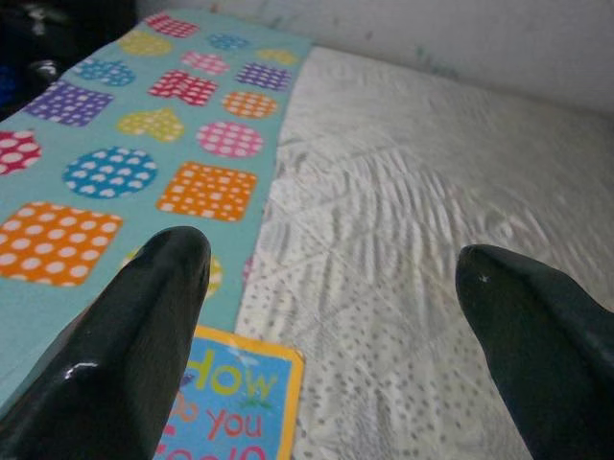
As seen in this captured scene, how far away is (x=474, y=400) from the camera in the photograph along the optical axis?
17.38 inches

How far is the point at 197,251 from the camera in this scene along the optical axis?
91 mm

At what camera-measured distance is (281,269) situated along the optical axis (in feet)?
1.74

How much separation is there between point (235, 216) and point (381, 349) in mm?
287

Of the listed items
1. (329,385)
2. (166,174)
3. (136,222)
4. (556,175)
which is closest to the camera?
(329,385)

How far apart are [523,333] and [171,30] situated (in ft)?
3.93

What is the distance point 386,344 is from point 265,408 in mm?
169

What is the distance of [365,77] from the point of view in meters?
1.14

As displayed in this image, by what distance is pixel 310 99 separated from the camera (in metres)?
0.95

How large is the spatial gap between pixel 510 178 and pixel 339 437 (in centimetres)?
71.0

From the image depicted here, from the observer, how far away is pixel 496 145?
38.39 inches

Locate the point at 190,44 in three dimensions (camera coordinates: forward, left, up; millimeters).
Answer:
(1015, 311, 492)

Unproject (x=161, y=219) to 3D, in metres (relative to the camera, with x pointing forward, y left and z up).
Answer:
(0.556, 0.211, 0.017)

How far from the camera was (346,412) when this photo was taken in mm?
405

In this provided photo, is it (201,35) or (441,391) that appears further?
(201,35)

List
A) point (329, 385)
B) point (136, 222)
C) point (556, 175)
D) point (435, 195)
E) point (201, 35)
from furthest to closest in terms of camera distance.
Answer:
point (201, 35), point (556, 175), point (435, 195), point (136, 222), point (329, 385)

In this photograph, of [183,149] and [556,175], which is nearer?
[183,149]

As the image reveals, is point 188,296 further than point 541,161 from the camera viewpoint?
No

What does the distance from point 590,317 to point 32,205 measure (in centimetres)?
63.0

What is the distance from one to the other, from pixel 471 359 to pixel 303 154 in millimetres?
466

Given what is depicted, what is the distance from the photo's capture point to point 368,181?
2.408 ft

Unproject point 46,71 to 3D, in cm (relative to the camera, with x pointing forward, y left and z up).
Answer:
(109.3, 74.1, 45.4)

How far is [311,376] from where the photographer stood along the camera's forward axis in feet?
1.40
